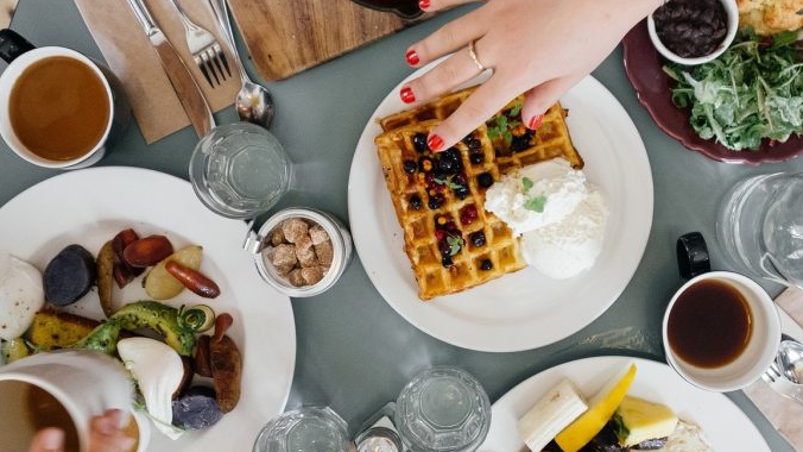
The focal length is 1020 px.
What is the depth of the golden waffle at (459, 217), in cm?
89.9
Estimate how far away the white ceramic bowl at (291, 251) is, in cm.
87.6
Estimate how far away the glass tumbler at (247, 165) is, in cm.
88.4
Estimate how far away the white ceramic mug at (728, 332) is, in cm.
88.8
